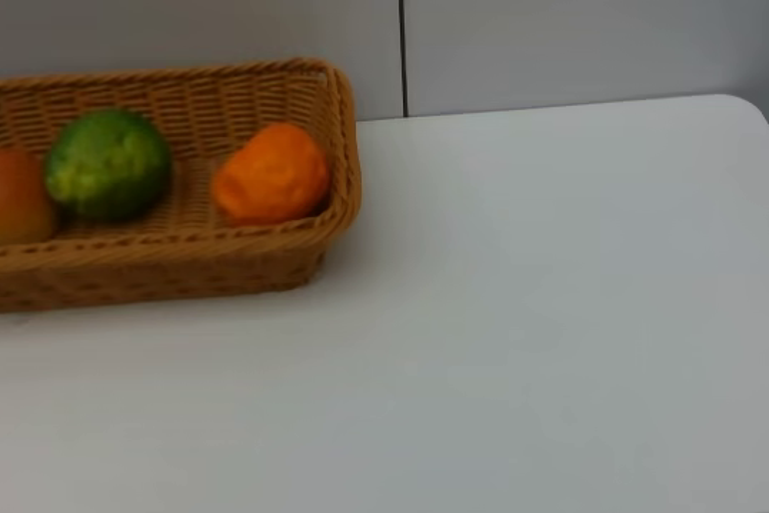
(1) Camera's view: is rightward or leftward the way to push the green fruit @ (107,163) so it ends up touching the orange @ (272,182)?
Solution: Rightward.
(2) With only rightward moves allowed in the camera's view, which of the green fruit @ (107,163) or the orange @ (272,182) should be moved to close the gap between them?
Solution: The green fruit.
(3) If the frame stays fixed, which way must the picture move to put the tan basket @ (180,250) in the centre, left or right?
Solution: Right.
